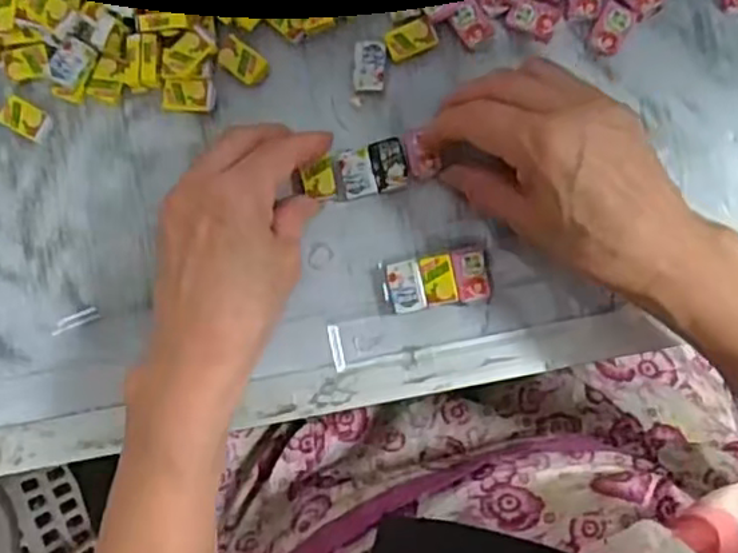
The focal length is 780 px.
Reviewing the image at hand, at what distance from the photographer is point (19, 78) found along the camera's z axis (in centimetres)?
43.3

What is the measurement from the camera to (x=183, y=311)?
0.334 meters

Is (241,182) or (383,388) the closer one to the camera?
(241,182)

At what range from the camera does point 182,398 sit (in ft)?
1.078

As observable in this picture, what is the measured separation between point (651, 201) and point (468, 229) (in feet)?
0.324

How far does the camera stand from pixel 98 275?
431 mm

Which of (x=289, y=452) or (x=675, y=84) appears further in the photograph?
(x=289, y=452)

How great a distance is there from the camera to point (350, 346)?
0.417m

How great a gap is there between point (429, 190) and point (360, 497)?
6.50 inches

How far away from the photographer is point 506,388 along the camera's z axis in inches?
19.34

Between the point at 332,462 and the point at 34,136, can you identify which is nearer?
the point at 34,136

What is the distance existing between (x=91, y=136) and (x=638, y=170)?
288 mm

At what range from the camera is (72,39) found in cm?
41.6

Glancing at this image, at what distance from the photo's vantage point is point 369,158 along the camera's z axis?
16.21 inches

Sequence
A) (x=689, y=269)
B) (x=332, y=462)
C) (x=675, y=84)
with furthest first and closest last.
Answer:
(x=332, y=462) > (x=675, y=84) > (x=689, y=269)

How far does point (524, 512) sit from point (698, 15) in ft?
0.871

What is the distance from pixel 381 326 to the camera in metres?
0.420

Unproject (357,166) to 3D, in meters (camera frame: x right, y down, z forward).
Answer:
(-0.006, -0.058, 0.412)

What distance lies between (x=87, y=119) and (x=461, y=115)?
0.686ft

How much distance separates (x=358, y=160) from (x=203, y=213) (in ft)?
0.343

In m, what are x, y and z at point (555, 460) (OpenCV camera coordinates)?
(0.094, 0.093, 0.395)

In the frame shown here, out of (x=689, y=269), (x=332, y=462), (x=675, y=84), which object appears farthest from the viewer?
(x=332, y=462)

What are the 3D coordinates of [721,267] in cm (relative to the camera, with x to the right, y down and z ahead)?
(15.1, -0.4, 33.5)
